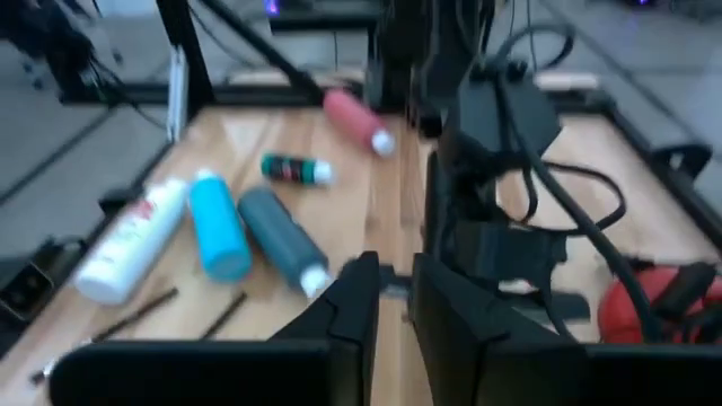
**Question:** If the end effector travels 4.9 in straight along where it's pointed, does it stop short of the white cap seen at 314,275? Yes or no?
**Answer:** yes

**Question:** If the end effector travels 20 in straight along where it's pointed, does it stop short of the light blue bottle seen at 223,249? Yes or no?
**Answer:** no

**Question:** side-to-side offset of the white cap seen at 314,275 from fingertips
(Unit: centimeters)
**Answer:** left 5.6

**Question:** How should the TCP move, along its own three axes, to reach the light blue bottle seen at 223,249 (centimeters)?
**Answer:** left 14.9, then down 11.6, then forward 23.3

